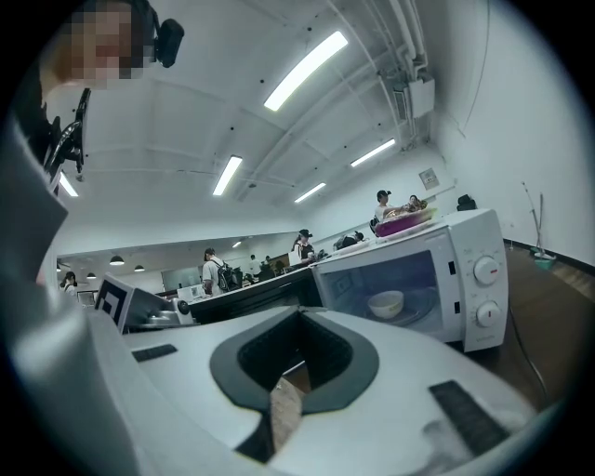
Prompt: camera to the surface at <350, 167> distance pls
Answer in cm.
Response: Looks like 412.1 cm.

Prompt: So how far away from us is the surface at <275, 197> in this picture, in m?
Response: The depth is 5.044 m.

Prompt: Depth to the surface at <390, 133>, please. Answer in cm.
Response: Approximately 280.5 cm.

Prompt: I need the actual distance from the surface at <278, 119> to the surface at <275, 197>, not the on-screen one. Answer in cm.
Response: It's about 290.8 cm.

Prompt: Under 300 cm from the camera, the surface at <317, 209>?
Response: nope

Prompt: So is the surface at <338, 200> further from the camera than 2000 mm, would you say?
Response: yep

